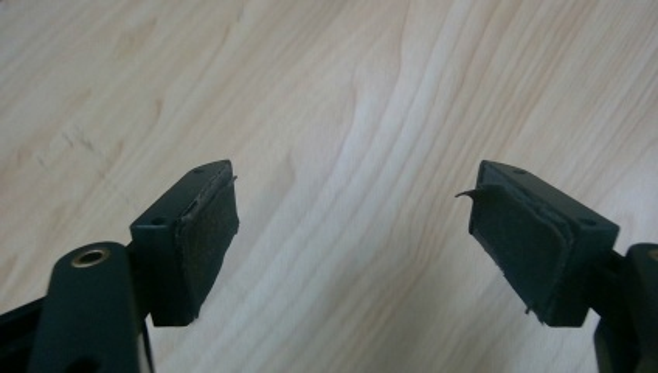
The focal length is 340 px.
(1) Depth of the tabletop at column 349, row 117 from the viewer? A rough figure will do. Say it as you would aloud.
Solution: seventeen centimetres
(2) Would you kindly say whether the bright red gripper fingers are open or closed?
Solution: They're open, but dark, nearly black, not red
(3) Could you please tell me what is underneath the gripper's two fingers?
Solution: A light wood-grain surface
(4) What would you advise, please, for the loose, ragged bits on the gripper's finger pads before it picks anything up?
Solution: Carefully trim them or replace the pad covering
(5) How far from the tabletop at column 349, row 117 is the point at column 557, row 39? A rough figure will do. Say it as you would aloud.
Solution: eleven centimetres
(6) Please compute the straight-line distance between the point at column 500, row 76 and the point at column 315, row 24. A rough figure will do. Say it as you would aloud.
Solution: eleven centimetres
